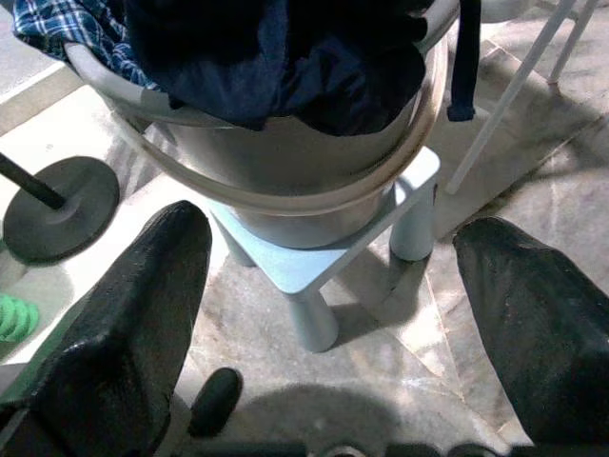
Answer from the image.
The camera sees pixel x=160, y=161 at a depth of 0.31 meters.
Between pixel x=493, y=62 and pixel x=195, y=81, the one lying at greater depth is pixel x=493, y=62.
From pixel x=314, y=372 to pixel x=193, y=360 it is 0.24 meters.
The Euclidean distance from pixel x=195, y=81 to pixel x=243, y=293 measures 0.63 meters.
